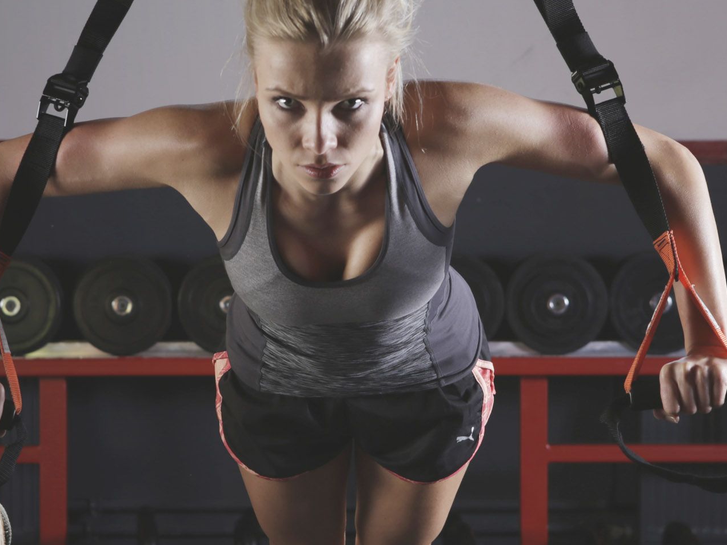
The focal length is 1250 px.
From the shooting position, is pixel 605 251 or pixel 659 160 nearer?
pixel 659 160

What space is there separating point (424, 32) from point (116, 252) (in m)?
1.32

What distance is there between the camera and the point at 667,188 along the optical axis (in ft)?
5.24

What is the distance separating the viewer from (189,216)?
3532 mm

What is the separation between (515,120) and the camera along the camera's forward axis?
1.61m

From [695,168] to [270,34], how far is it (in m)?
0.56

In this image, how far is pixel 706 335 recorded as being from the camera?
1507 millimetres

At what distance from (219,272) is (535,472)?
1.00 meters

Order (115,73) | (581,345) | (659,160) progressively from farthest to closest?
(115,73) > (581,345) > (659,160)

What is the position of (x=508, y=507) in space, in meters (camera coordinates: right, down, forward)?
(0.44, 0.72, 3.85)

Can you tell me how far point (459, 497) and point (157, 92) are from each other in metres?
1.60

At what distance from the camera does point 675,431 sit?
3.60m

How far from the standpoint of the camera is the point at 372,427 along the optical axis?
1.78 meters

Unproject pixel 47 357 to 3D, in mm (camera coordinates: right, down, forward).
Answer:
(-821, 222, 3190)

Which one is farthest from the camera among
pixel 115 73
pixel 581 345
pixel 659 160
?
pixel 115 73

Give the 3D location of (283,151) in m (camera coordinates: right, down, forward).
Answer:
(-0.09, -0.14, 1.46)

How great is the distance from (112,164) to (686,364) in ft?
2.38

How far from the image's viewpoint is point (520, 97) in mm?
1616

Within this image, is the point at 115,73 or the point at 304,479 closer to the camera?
the point at 304,479

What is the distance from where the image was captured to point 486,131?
5.33 ft

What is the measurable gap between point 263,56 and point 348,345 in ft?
1.49

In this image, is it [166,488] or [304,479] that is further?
[166,488]

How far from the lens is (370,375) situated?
175 cm
